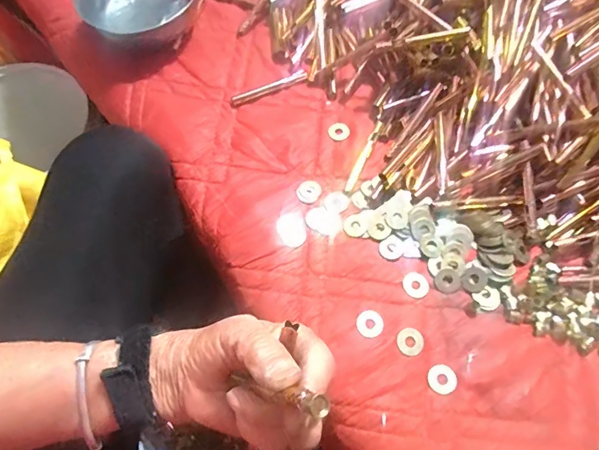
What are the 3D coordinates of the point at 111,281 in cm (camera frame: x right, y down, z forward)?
(-18.3, 5.5, 43.4)

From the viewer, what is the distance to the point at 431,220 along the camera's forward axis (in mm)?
409

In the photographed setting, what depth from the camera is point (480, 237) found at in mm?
404

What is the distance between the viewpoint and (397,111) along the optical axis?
0.464 m

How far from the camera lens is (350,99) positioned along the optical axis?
1.595 feet

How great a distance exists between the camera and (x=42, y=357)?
30.0 centimetres

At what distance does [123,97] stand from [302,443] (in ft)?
1.382

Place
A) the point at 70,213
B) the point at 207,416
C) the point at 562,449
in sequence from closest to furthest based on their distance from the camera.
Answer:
the point at 207,416
the point at 562,449
the point at 70,213

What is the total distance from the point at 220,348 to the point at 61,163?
0.251 meters

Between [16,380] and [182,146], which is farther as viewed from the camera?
[182,146]

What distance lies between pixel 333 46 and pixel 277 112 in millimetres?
110

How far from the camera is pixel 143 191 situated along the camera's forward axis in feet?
1.428

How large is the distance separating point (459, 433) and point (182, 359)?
215mm

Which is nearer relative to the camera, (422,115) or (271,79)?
(422,115)

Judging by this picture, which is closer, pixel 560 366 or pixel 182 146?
pixel 560 366

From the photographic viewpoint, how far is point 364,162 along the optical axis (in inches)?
17.70

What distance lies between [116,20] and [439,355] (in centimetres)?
53.1

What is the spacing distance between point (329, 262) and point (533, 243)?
186 millimetres

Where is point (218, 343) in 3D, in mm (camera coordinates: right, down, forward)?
(-47, 69, 260)

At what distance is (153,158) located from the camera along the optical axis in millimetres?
427

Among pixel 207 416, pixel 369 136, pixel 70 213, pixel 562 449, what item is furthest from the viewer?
pixel 369 136

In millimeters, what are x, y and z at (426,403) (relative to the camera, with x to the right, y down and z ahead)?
(99, 139, 347)

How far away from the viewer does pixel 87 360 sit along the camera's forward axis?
295 mm
